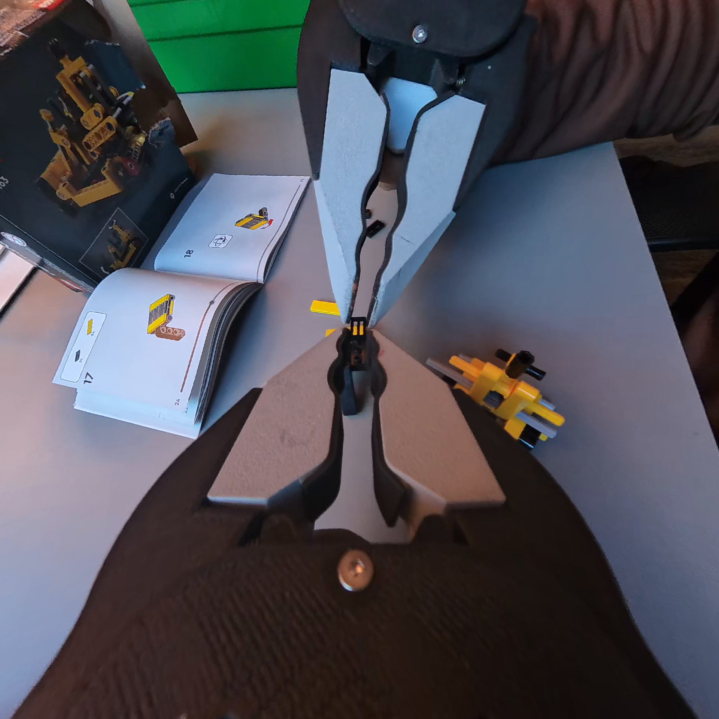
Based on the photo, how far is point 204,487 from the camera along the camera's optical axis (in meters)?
0.067

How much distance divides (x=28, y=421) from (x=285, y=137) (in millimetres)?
324

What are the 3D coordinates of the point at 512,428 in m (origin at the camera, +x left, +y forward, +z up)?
(-0.078, 0.154, -0.036)

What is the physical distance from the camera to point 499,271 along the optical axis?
20.5 centimetres

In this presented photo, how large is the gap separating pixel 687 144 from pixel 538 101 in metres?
1.614

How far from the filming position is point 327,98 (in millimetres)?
123

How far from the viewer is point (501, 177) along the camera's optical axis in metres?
0.241

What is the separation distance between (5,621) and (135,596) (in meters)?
0.208

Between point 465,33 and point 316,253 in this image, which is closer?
point 465,33

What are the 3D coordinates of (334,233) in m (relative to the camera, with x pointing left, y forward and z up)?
(0.011, 0.135, 0.057)

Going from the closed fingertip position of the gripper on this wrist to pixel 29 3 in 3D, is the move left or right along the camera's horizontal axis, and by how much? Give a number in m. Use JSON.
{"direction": "left", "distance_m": 0.196}

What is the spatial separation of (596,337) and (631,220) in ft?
0.326

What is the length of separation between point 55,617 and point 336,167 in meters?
0.261

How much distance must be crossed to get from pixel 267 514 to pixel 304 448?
0.056ft

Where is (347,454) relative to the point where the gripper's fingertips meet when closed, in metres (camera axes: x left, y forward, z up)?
(0.007, 0.017, -0.068)

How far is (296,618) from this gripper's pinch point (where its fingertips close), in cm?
12.0

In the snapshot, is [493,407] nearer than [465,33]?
No

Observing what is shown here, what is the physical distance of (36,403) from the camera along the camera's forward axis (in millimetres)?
212

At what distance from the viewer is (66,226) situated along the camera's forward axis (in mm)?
200

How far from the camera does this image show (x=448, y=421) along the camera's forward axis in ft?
0.273

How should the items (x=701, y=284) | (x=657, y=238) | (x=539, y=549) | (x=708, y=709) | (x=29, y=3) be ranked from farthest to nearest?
(x=701, y=284) > (x=657, y=238) > (x=29, y=3) > (x=708, y=709) > (x=539, y=549)

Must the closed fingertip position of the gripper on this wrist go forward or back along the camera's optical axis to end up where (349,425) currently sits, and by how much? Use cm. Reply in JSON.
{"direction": "forward", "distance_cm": 2.4}

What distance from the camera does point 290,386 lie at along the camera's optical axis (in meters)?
0.096

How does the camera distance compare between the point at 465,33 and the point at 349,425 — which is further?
the point at 349,425

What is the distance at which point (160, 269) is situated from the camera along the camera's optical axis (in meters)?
0.248

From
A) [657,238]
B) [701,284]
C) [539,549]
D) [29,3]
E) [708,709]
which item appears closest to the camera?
[539,549]

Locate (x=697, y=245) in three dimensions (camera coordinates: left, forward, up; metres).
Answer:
(-0.279, 0.249, 0.094)
